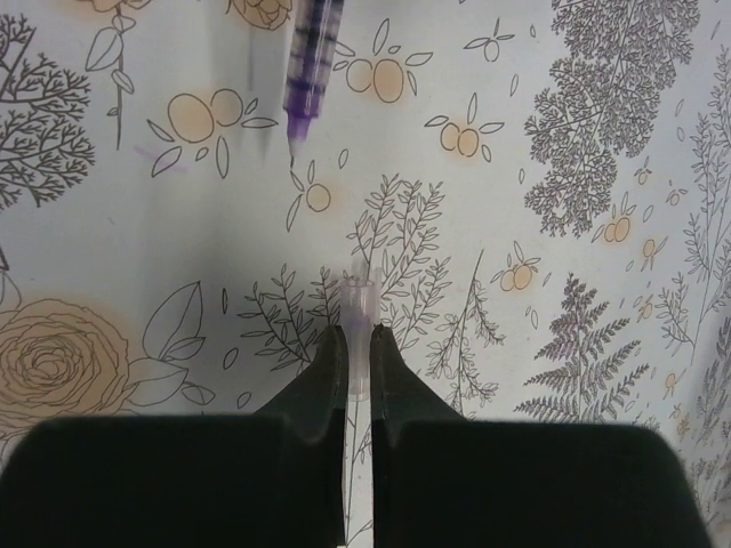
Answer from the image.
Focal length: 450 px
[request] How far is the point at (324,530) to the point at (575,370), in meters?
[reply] 0.184 meters
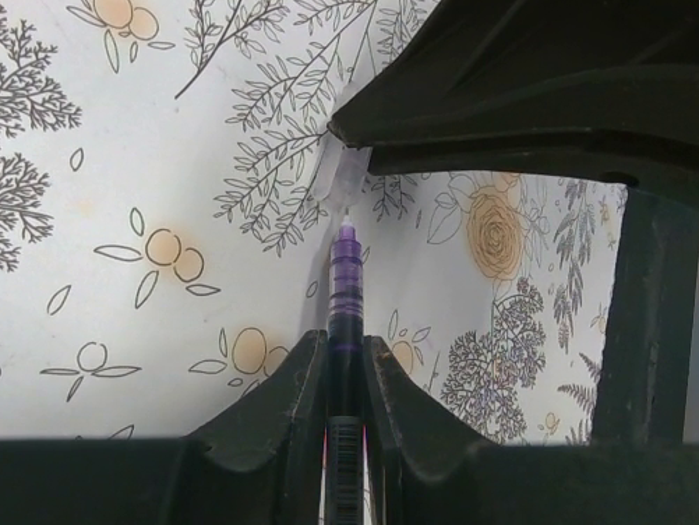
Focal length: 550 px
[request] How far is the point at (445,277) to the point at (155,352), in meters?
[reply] 0.116 meters
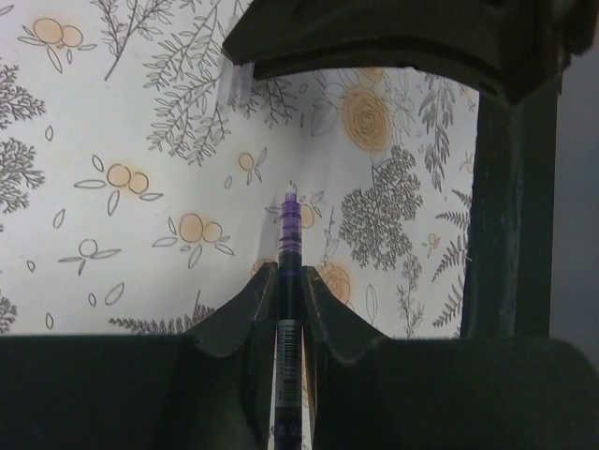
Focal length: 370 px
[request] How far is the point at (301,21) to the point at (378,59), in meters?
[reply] 0.033 meters
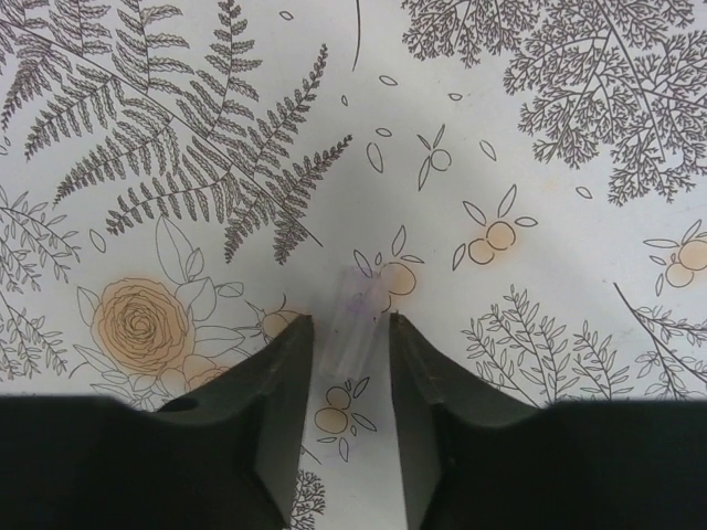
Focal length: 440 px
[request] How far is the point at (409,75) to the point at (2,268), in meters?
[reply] 0.167 meters
